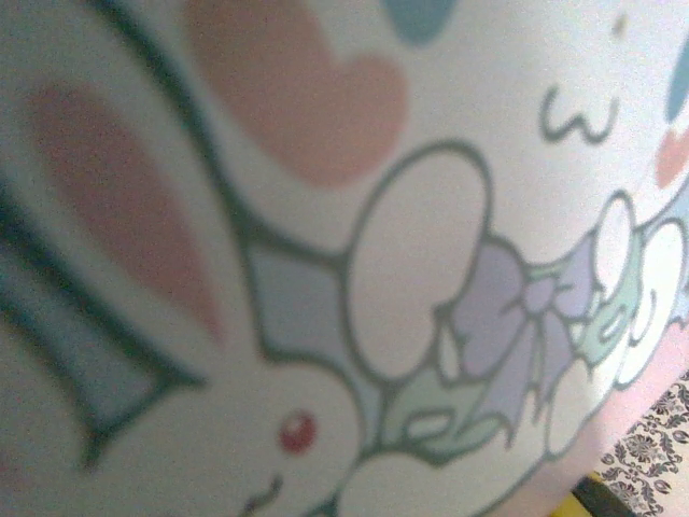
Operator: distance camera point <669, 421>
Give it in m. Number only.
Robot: 0.483
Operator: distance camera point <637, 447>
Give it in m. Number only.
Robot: 0.493
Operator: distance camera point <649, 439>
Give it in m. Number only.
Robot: 0.488
